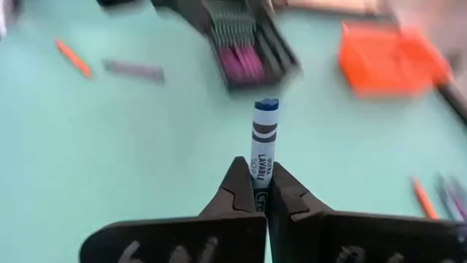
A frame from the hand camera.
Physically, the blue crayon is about 3.9 cm in length.
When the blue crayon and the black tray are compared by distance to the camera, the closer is the blue crayon.
